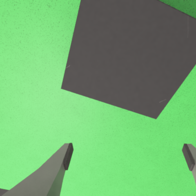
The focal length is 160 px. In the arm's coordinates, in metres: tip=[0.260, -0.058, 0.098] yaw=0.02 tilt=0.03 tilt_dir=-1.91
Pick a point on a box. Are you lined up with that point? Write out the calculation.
Box: at (133, 53)
Going straight down, the gripper lands at: (125, 60)
Offset right in the picture ≈ 0.013 m
Offset up in the picture ≈ 0.014 m
Picture right, in the arm's axes = (cos(yaw), sin(yaw)) = (cos(0.02), sin(0.02)) = (1.000, 0.020)
Picture up, in the arm's axes = (-sin(yaw), cos(yaw)) = (-0.020, 1.000)
Move = offset right × picture right + offset up × picture up = 0.013 × (1.000, 0.020) + 0.014 × (-0.020, 1.000) = (0.013, 0.014) m
Goal = tip + move = (0.260, -0.058) + (0.013, 0.014) = (0.273, -0.044) m
Length of the move = √(0.013² + 0.014²) = 0.019 m
Lined up (within 0.02 m)? 0.019 < 0.02, so yes
